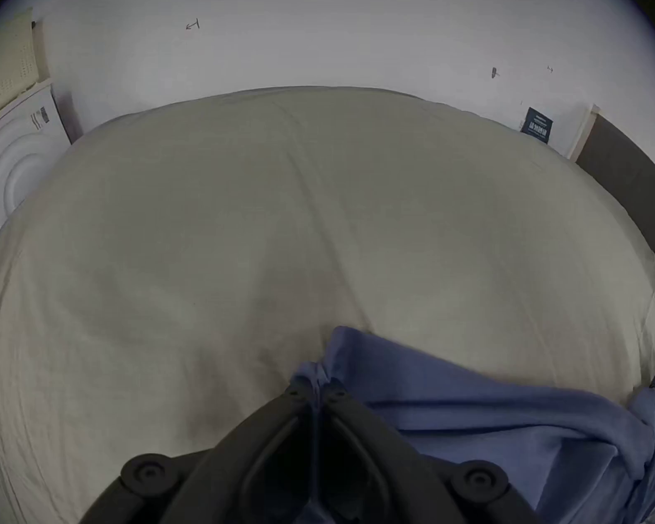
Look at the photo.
Query: From this vantage point, how far off is the point at 280,135, in mm?
Result: 279
Query: How far does the camera sit from the point at 391,156, in mm?
Result: 258
Query: I want to know how far the point at 440,140 is from the camera. Report lengths in mm.
Result: 327
Query: What is the depth value of the point at 483,187, in mm?
Result: 246
Query: How far is the point at 240,87 beyond the point at 174,152 as seen from the camera, in mm?
Result: 327
Query: Distance of the point at 174,152 relative to the point at 440,140, in mm?
Result: 401
